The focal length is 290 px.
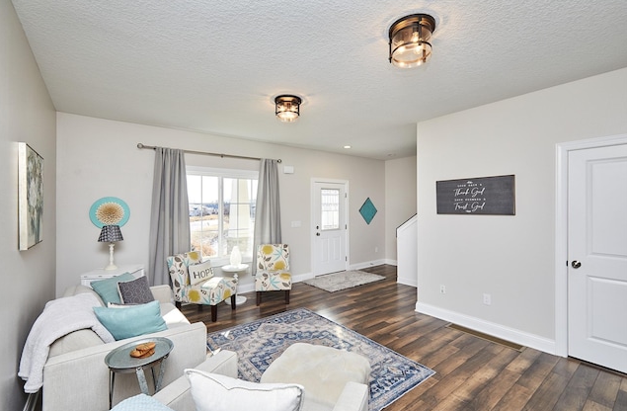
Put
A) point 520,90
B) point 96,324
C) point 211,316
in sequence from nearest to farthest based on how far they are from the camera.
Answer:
point 96,324, point 520,90, point 211,316

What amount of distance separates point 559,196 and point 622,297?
99cm

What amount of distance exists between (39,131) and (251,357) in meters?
2.76

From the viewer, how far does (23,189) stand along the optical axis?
1827 mm

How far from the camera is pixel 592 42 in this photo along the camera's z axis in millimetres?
2078

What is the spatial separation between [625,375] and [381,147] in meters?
4.30

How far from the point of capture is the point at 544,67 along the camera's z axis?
243 centimetres

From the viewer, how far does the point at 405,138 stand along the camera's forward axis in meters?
4.89

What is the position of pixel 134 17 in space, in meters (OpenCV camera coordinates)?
(-1.09, -1.15, 1.76)

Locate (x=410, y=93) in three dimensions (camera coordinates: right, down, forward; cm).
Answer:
(99, -114, 294)

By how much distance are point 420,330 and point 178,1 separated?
372 cm

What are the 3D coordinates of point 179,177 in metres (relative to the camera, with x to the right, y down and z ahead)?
(-1.95, -0.41, 4.18)

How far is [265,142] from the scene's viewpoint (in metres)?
5.15

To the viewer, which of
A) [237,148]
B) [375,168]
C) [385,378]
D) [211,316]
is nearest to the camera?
[385,378]

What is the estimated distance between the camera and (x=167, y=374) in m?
1.85

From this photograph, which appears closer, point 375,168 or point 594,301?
point 594,301

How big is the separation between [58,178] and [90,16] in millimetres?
2559

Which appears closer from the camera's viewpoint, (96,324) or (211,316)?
(96,324)

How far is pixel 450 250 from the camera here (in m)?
3.63

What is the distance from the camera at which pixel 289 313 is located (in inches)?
153

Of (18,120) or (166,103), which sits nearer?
(18,120)

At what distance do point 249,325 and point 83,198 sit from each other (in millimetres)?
2621

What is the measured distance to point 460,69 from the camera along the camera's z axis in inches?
96.5
